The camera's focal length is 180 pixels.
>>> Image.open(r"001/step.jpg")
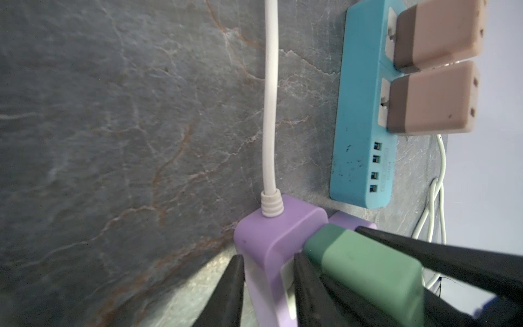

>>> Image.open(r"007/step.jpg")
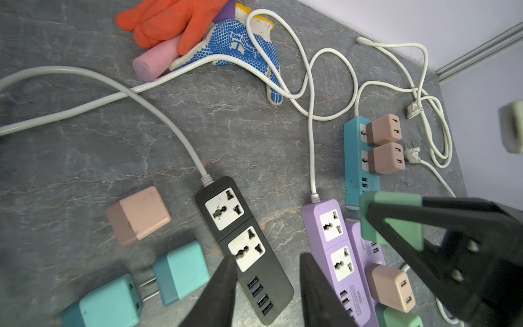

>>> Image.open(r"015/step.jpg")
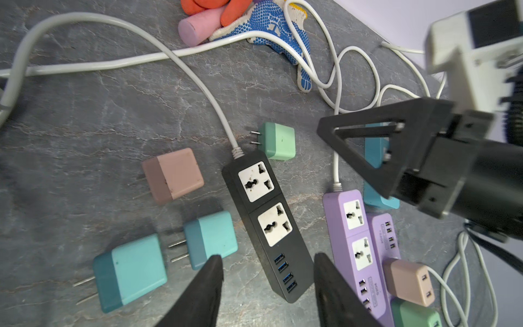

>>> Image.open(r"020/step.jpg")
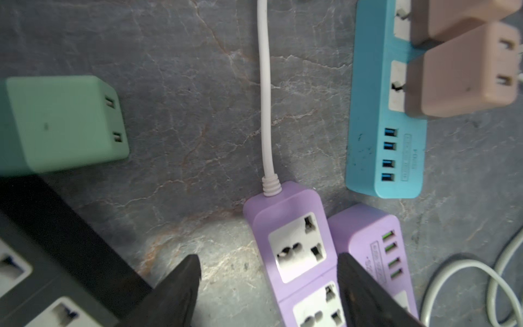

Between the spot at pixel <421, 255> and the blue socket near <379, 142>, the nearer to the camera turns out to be the blue socket near <379, 142>.
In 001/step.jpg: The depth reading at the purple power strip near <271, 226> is 3.9 inches.
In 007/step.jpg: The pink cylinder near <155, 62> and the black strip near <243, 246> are 8.8 inches apart.
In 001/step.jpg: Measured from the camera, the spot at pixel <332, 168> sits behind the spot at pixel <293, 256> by 2.5 inches.
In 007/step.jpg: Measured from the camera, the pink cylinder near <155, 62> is 8.4 inches away.
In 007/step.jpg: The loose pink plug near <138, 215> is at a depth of 7.1 inches.
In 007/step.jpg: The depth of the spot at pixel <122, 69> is 9.1 inches.
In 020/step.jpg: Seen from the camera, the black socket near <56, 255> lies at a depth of 3.4 inches.
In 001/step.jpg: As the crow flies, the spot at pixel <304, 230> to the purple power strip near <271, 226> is 0.7 inches.
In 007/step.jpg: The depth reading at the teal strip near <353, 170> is 12.6 inches.
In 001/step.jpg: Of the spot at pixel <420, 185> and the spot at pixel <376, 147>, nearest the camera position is the spot at pixel <376, 147>.
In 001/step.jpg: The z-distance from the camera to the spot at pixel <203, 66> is 3.6 inches.
